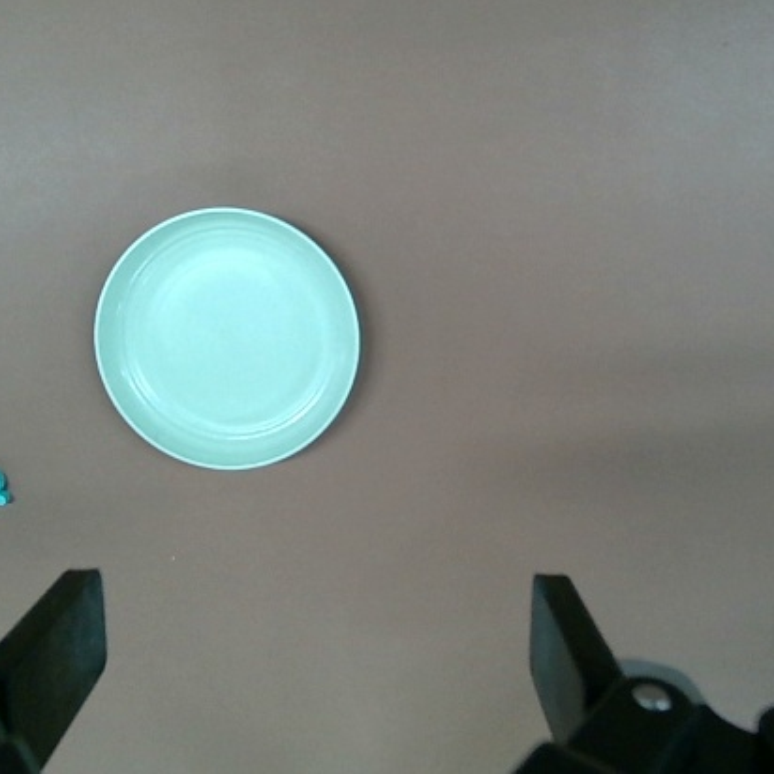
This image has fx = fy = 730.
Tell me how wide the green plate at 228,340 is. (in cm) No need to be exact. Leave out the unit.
20
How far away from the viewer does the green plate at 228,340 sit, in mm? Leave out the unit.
563
